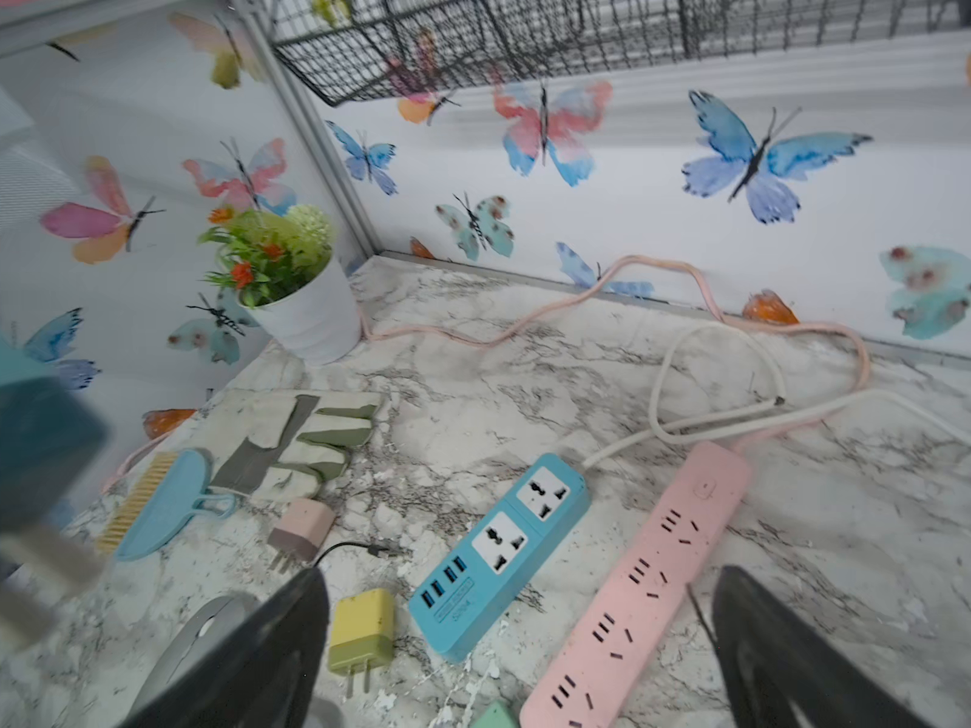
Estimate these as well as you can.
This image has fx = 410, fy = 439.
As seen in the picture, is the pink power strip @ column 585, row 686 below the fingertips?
Yes.
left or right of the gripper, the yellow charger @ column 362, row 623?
Left, as far as I can tell.
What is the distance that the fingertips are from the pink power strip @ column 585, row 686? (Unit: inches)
approx 8.4 in
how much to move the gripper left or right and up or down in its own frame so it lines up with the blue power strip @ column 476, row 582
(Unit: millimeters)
Go 26 mm to the left and 182 mm down.
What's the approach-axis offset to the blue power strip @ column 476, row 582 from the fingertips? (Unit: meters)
0.138 m along the approach axis.
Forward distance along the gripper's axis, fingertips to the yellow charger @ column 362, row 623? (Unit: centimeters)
Around 12.7 cm forward.
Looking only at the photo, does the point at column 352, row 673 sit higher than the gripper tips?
No.
